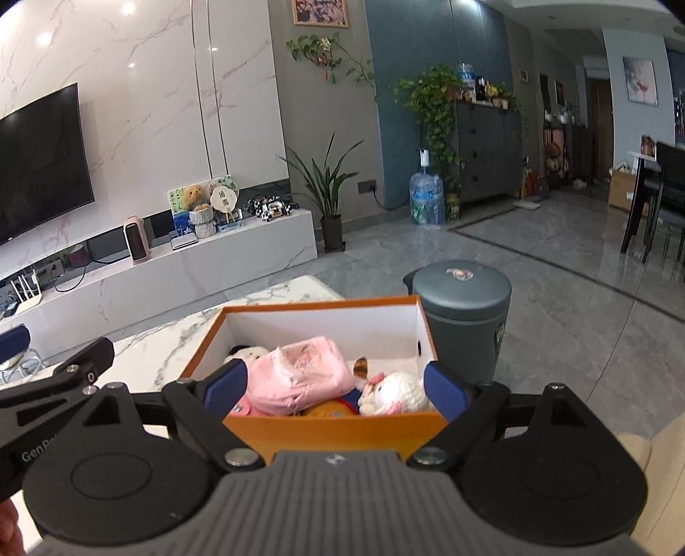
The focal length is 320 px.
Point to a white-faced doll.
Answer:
(246,353)

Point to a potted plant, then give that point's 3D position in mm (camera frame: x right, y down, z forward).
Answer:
[328, 188], at (-64, -623, 1933)

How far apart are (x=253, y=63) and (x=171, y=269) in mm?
1343

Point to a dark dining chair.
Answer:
(659, 201)

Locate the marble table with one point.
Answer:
(171, 347)

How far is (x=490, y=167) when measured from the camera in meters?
2.570

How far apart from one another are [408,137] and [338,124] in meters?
0.663

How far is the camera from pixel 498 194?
9.121 feet

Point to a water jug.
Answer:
(424, 197)

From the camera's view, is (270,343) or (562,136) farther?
(562,136)

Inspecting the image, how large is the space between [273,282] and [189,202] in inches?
26.72

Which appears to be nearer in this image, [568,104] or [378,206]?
[378,206]

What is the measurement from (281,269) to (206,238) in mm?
493

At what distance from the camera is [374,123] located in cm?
219.0

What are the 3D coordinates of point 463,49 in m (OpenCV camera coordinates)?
(1.246, -2.381, 2.342)

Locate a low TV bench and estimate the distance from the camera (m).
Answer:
(171, 261), 1.531 m

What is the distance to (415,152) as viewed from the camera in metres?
2.463

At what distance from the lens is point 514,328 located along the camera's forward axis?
1.183 m

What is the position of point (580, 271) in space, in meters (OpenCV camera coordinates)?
(1.465, -0.106, 1.533)

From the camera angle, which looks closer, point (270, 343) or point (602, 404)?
point (270, 343)

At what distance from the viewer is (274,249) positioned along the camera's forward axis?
183.8 cm

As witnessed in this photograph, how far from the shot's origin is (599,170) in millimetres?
4087

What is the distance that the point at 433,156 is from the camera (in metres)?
2.354
